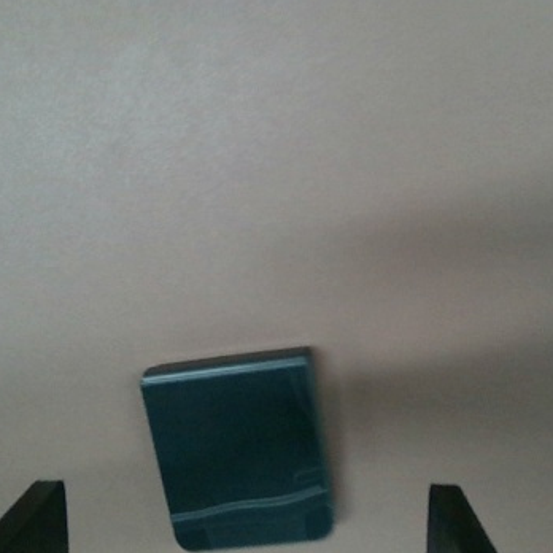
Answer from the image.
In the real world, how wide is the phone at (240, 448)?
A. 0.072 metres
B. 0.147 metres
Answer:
A.
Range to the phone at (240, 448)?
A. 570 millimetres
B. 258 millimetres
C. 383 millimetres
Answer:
B.
